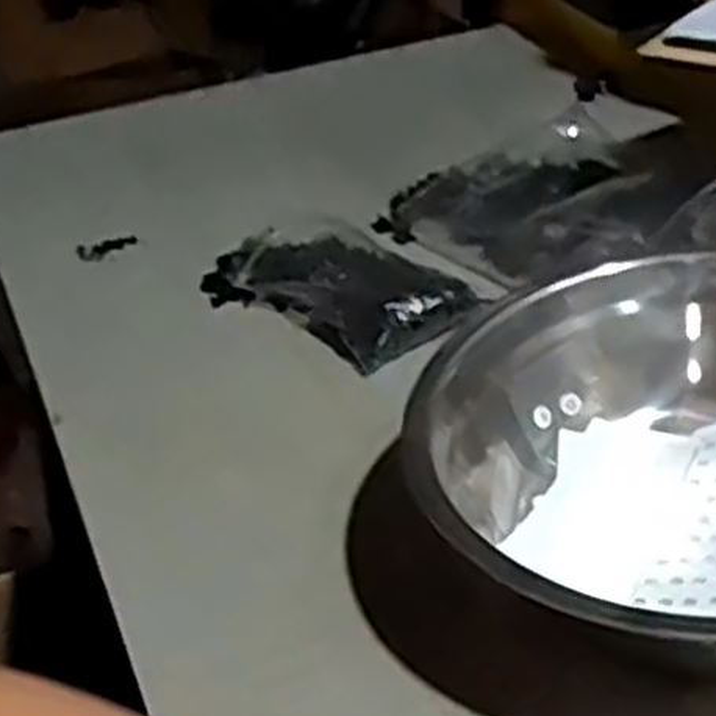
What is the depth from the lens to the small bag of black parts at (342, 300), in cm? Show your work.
Edge pixels: (202, 281), (482, 302)
True size across the line of sight ≈ 16.2 cm
Size in the image = √((482 - 202)² + (302 - 281)²) = 281 px
Focal length ≈ 1160 px
Depth = focal length × true size / size in the image = 1160 × 16.2 / 281 = 66.9 cm
